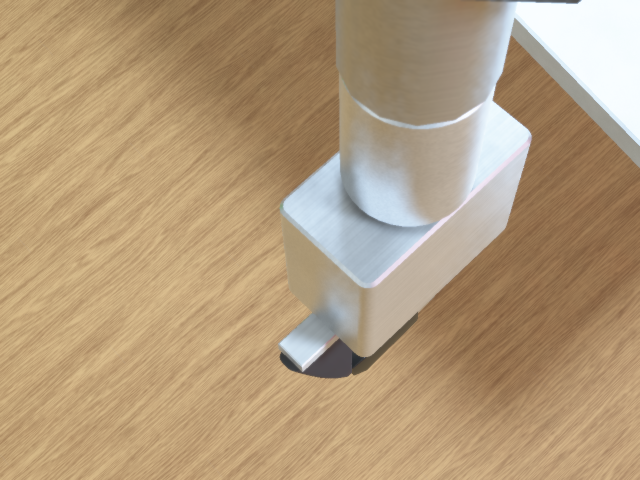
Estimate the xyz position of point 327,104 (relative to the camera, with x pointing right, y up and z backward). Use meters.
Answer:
(0.009, 0.170, -1.431)

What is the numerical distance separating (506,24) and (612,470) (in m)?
1.166

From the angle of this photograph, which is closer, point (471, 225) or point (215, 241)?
point (471, 225)

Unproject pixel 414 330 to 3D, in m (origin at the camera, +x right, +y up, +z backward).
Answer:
(0.114, -0.109, -1.378)

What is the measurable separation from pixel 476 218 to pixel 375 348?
5.8cm

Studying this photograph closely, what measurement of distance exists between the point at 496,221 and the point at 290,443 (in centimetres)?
99.3

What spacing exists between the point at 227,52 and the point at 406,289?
3.660ft

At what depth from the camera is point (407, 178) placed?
31.5 cm

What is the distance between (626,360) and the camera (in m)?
1.371

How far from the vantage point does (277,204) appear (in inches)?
55.40

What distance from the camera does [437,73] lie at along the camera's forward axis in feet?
0.876

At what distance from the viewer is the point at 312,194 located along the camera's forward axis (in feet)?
1.150

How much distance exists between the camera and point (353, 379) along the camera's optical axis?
1367 millimetres

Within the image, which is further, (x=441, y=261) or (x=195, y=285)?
(x=195, y=285)

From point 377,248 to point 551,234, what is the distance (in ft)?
3.579

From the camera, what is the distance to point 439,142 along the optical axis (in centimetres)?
29.8

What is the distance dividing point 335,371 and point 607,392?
98.7cm

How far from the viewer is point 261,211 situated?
140.6cm

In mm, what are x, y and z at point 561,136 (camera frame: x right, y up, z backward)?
(301, 129, -1424)

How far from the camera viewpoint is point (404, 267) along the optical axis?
348 millimetres

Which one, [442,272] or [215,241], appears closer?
[442,272]
